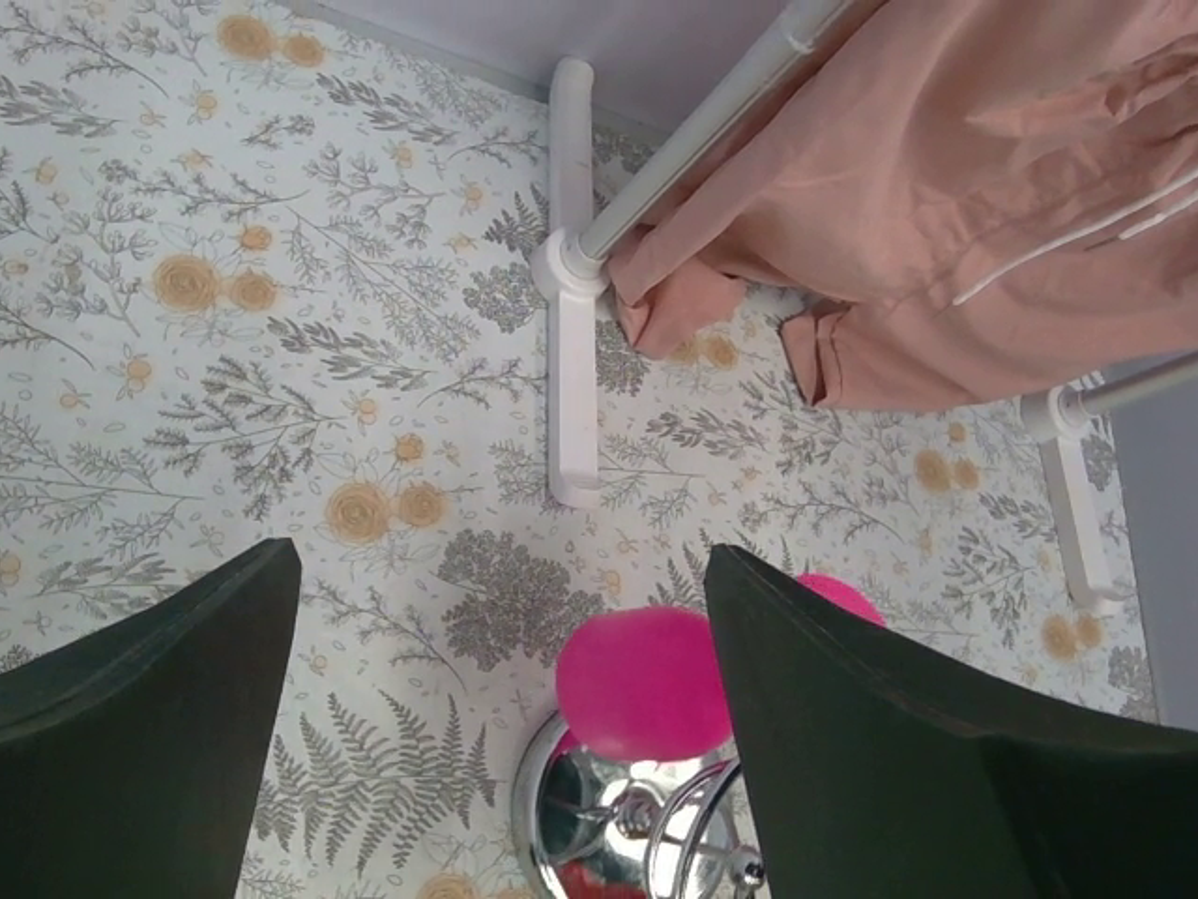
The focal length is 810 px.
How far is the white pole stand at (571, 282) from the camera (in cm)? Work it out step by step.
True size ~ 5.2 cm
Endpoints: (535, 286), (606, 280)
Apparent size = sqrt((606 - 535)**2 + (286 - 280)**2) = 71 px
Distance = focal length * true size / apparent size = 810 * 5.2 / 71 = 59.3 cm
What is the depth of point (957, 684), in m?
0.084
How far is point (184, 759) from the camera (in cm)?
9.8
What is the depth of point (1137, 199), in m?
0.448
